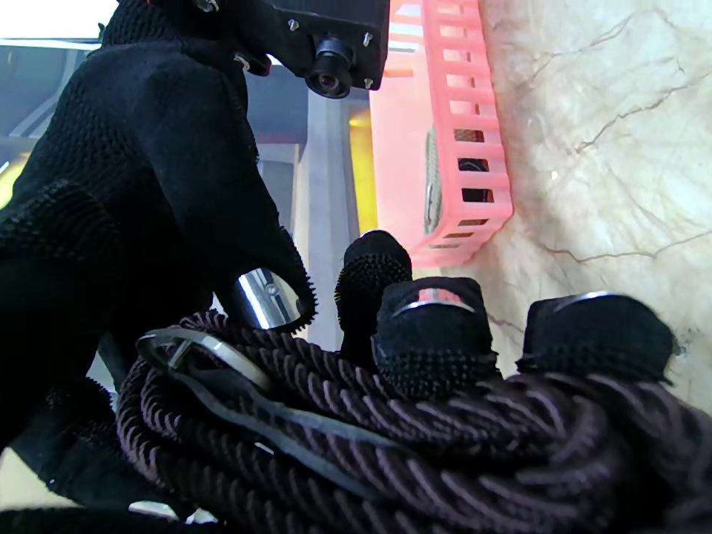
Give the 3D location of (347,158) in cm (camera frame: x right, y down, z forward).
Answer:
(-1.6, -21.9, 83.3)

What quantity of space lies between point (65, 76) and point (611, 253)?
3.548 feet

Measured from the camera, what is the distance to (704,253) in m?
0.14

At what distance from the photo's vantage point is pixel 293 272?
10.3cm

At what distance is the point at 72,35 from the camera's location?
36.97 inches

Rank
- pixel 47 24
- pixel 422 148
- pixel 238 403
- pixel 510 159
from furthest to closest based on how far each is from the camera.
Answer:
pixel 47 24, pixel 422 148, pixel 510 159, pixel 238 403

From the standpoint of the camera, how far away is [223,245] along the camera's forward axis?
4.01 inches

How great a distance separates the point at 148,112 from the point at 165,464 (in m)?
0.09

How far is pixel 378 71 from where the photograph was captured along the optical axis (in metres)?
0.17

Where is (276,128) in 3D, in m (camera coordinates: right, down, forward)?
(-0.165, -0.287, 0.865)

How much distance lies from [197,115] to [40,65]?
1083 millimetres

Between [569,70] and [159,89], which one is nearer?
[159,89]

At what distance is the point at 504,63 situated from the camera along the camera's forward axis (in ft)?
0.98

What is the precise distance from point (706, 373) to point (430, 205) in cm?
23.8

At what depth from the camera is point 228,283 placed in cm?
10.0

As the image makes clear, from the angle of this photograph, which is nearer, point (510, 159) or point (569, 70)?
point (569, 70)

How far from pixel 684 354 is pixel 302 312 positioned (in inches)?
5.95

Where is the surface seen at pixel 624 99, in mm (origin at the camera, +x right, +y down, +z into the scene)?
(124, -77, 184)

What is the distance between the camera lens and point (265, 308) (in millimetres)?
97

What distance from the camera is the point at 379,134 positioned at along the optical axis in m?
0.43

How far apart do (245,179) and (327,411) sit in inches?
2.70

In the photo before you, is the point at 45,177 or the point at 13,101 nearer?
the point at 45,177

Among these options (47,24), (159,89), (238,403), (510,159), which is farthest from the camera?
(47,24)
